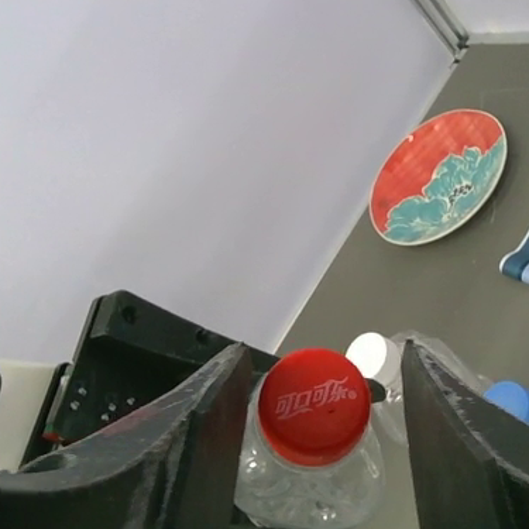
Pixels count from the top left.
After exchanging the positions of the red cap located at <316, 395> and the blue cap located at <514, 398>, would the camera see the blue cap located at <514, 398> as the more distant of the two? No
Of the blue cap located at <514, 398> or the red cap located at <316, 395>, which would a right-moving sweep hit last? The blue cap
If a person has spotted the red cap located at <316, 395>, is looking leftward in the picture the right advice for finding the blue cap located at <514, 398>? No
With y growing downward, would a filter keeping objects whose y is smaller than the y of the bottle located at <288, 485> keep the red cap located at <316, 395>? Yes
